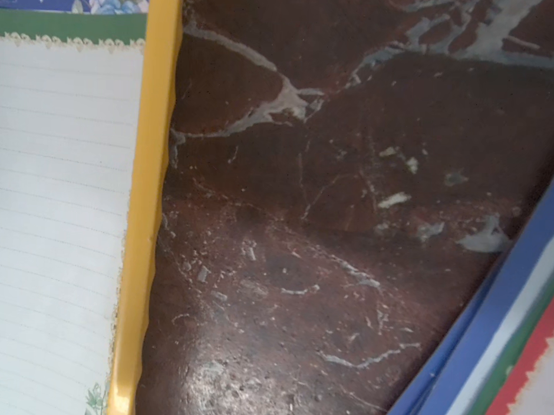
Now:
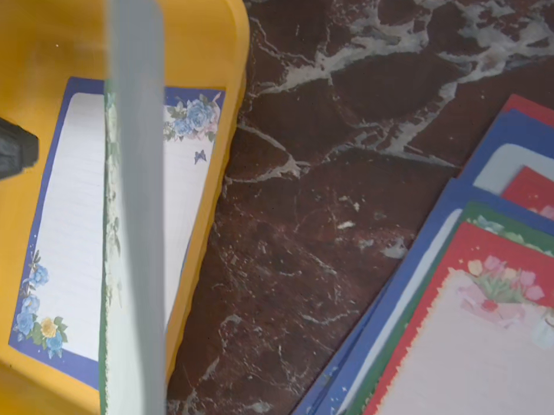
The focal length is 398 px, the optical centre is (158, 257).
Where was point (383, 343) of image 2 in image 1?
[469, 399]
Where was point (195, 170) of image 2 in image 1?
[117, 121]
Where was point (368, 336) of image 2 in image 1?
[442, 390]
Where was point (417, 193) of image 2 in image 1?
[527, 131]
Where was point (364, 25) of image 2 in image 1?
out of view
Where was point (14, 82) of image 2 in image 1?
out of view
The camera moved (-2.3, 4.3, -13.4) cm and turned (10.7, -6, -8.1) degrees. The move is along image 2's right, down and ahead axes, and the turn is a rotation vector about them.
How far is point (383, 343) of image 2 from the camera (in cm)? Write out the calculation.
In image 1: (469, 399)
Lens distortion: small, but non-square pixels can throw off triangulation
Estimated depth ≈ 26.3 cm
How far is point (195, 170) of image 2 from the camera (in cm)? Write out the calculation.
In image 1: (117, 121)
Lens distortion: small, but non-square pixels can throw off triangulation
Estimated depth ≈ 31.6 cm
